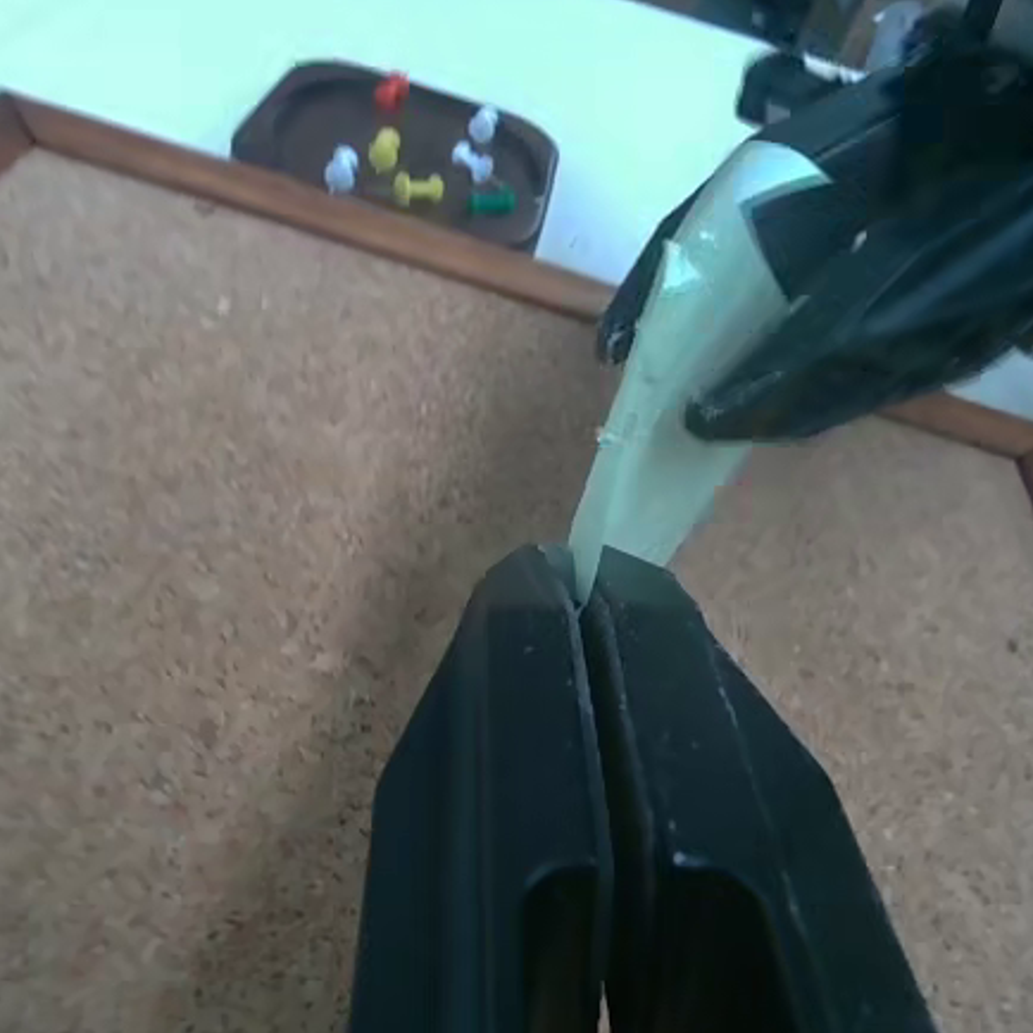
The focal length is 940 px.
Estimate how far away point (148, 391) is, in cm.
17.7
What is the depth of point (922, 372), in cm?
11.2
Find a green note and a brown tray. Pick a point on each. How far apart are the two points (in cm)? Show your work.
Green note: at (670, 379), depth ~ 10.9 cm
Brown tray: at (265, 144), depth ~ 25.4 cm
Difference in the image plane ~ 11.5 cm
Depth difference = 25.4 - 10.9 = 14.5 cm
Distance = sqrt(difference in the image plane**2 + depth difference**2) = sqrt(11.5**2 + 14.5**2) = 18.5 cm
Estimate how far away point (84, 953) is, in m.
0.111
